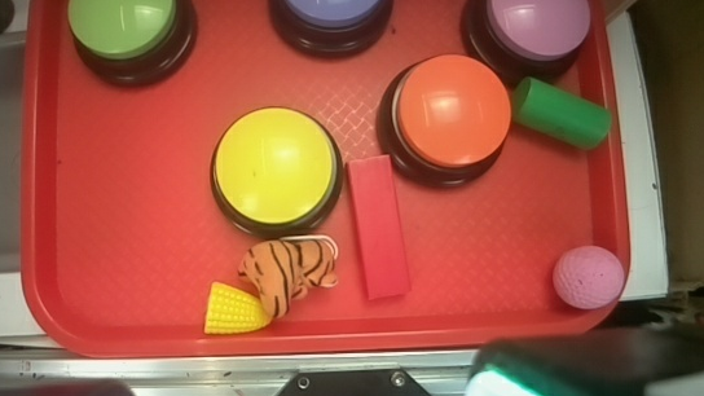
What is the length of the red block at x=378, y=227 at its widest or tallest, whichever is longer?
9.1 centimeters.
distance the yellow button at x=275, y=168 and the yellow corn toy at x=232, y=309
9.1 centimeters.
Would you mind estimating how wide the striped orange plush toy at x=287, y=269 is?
3.7 centimeters.
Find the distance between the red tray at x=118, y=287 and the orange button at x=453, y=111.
24.7 centimeters.
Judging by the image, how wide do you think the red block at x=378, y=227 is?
3.0 centimeters.
